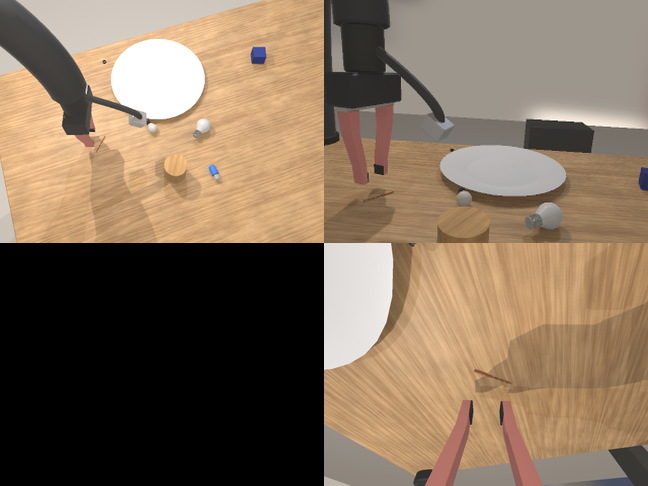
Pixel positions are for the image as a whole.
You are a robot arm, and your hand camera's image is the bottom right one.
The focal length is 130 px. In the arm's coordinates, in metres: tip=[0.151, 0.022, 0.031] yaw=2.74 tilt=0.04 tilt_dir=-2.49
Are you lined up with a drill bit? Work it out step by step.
Drill bit: pixel (490, 376)
Spot straight below the gripper: (486, 390)
Error right in the picture ~ 0.005 m
Error up in the picture ~ 0.025 m
Picture right, in the arm's axes = (cos(yaw), sin(yaw)) = (cos(2.74), sin(2.74)) = (-0.920, 0.391)
Picture up, in the arm's axes = (-sin(yaw), cos(yaw)) = (-0.391, -0.920)
Move = error right * picture right + error up * picture up = 0.005 * (-0.920, 0.391) + 0.025 * (-0.391, -0.920) = (-0.014, -0.021) m
Goal = tip + move = (0.151, 0.022) + (-0.014, -0.021) = (0.137, 0.001) m
Distance to move = sqrt((-0.014)**2 + (-0.021)**2) = 0.025 m
Lined up (within 0.02 m)? 0.025 >= 0.02, so no
